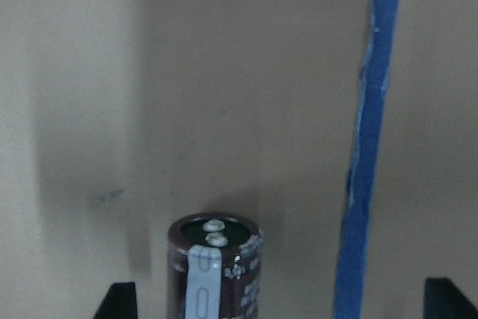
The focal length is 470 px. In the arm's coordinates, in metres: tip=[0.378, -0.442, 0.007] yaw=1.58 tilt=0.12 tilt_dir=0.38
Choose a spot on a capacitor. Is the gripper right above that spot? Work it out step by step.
Capacitor: at (215, 297)
Where the gripper would land: (273, 276)
Gap right in the image ≈ -0.020 m
Gap up in the image ≈ 0.012 m (measured parallel to the ground, though from here the point appears below the landing spot)
Image right, in the arm's axes = (cos(yaw), sin(yaw)) = (cos(1.58), sin(1.58)) = (-0.009, 1.000)
Image up, in the arm's axes = (-sin(yaw), cos(yaw)) = (-1.000, -0.009)
Move = gap right × image right + gap up × image up = -0.020 × (-0.009, 1.000) + 0.012 × (-1.000, -0.009) = (-0.012, -0.020) m
Goal = tip + move = (0.378, -0.442) + (-0.012, -0.020) = (0.366, -0.462) m
Length of the move = √((-0.012)² + (-0.020)²) = 0.023 m
Lined up (within 0.02 m)? 0.023 ≥ 0.02, so no
